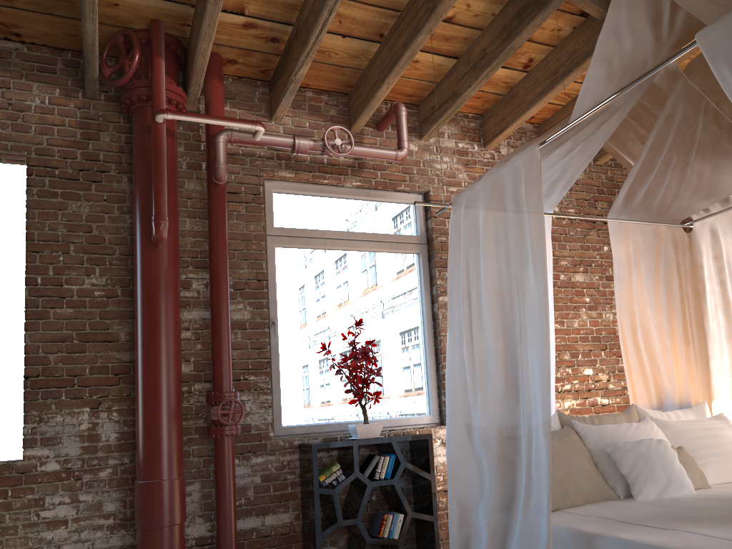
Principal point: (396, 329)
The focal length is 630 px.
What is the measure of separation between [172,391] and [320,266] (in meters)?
1.42

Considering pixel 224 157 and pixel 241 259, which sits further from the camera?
pixel 241 259

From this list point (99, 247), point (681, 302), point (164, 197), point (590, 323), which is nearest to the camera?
point (164, 197)

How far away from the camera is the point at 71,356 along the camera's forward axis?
369 cm

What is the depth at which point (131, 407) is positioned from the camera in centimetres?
379

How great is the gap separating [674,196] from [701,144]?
0.38 meters

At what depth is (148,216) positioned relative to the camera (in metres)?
3.70

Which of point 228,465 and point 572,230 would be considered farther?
point 572,230

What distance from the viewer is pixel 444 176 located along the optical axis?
497cm

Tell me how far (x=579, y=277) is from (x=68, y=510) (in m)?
4.14

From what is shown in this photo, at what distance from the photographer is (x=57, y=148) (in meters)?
3.83

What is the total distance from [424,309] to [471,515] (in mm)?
1988

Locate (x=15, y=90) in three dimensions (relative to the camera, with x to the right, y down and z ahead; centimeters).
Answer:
(-230, -143, 378)

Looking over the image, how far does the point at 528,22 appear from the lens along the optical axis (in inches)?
144

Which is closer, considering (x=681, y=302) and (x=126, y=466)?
(x=126, y=466)

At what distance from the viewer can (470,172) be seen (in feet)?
16.7

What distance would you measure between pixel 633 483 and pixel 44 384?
325cm

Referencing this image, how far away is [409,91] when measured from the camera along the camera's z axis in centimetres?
473

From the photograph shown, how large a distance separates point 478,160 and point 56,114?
3028 millimetres

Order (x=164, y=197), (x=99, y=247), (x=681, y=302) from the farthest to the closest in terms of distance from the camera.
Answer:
(x=681, y=302) → (x=99, y=247) → (x=164, y=197)

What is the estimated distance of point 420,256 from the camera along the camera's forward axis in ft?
16.0

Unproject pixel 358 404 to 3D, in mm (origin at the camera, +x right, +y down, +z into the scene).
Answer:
(-275, 540, 4486)

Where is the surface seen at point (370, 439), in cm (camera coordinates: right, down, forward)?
(-17, 72, 407)
